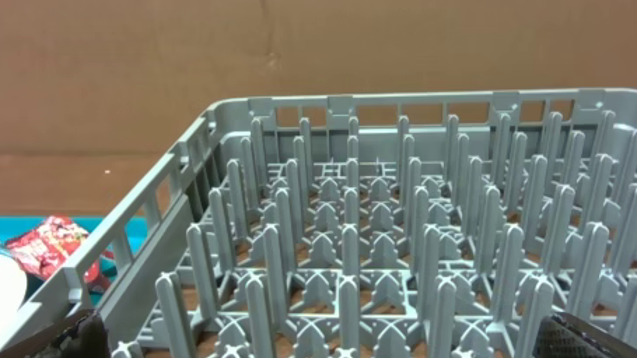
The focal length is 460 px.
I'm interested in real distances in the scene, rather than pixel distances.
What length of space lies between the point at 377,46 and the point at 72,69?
1.379 ft

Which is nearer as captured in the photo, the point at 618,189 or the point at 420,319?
the point at 420,319

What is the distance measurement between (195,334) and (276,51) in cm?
37.3

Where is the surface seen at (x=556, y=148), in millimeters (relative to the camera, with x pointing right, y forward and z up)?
(268, 506, 34)

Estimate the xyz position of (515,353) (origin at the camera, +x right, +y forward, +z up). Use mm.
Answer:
(123, 283, -108)

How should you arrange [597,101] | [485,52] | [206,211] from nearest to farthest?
[206,211], [597,101], [485,52]

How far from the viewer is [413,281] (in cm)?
37.2

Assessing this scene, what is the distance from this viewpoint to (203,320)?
33.6cm

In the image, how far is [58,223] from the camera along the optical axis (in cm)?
44.4

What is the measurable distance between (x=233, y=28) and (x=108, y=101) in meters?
0.216

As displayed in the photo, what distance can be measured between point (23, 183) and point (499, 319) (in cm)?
60.5

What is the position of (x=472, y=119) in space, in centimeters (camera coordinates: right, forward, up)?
(18.9, 55.2, 7.3)

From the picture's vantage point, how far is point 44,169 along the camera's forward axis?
25.41 inches

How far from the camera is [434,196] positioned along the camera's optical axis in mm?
487

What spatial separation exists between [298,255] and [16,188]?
425 millimetres

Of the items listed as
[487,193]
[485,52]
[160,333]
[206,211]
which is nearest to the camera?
[160,333]

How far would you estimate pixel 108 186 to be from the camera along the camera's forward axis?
0.585 meters

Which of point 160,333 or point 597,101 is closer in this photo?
point 160,333

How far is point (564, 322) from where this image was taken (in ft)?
0.283

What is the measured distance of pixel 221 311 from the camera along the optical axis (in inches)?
13.49

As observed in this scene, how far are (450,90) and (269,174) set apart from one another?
9.94 inches

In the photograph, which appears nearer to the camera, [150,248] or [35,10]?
[150,248]

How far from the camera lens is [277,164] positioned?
0.552m
